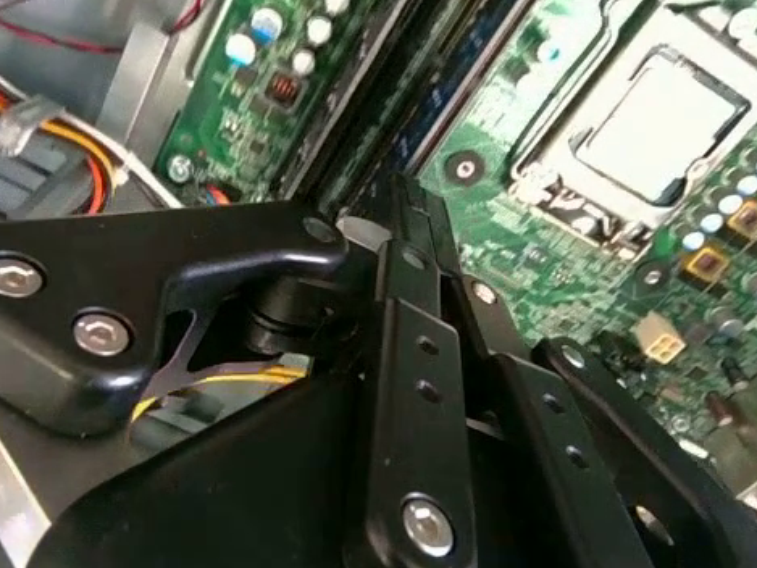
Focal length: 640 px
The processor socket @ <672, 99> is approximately 7 centimetres in width.
